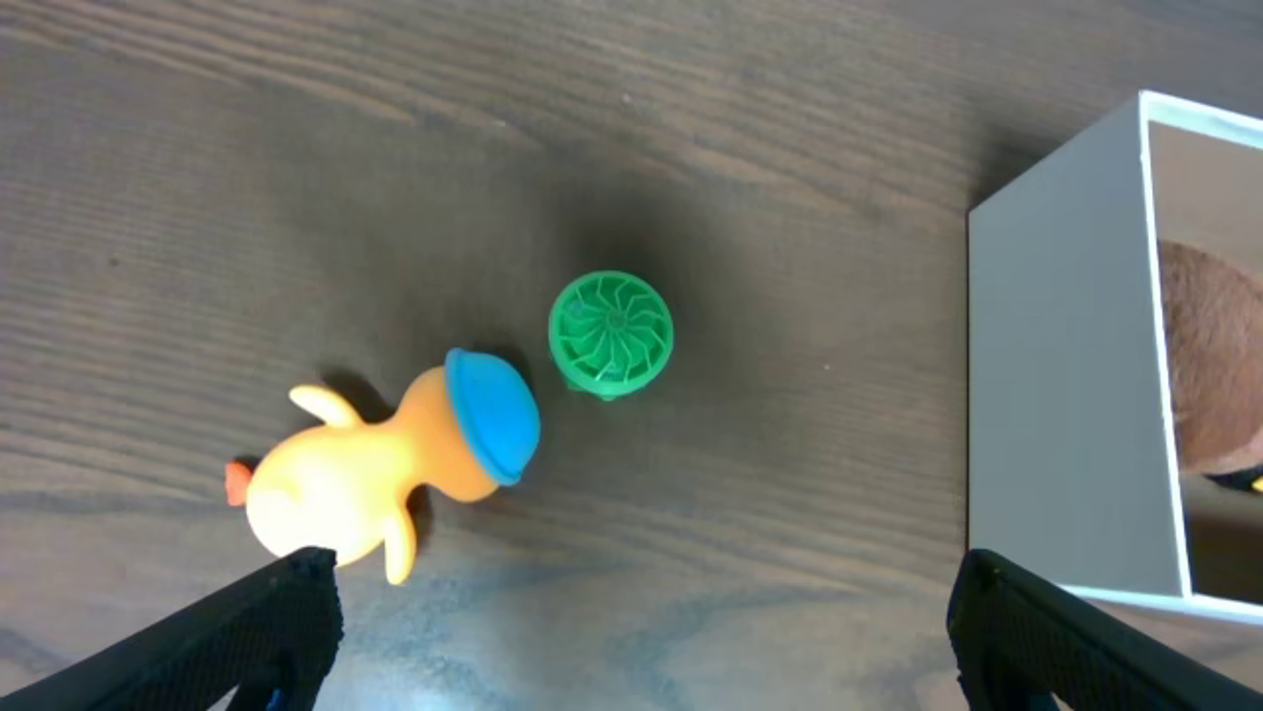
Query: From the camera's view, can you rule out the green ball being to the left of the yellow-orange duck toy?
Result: Yes
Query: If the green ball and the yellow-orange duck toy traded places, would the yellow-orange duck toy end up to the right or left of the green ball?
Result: Right
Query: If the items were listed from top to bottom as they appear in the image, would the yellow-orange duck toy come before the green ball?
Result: No
